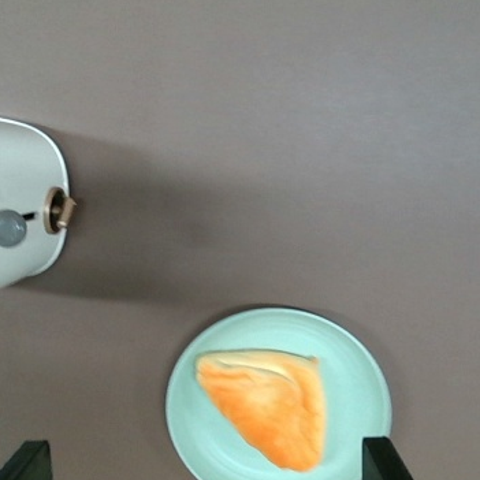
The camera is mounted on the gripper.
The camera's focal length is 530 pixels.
(1) Is the triangular orange pastry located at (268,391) narrow enough to fit between fingers with a 0.04 m opening?
Solution: No
(2) Image-space vertical direction needed to move the triangular orange pastry onto the pale green plate located at (231,467): up or down?
Solution: Down
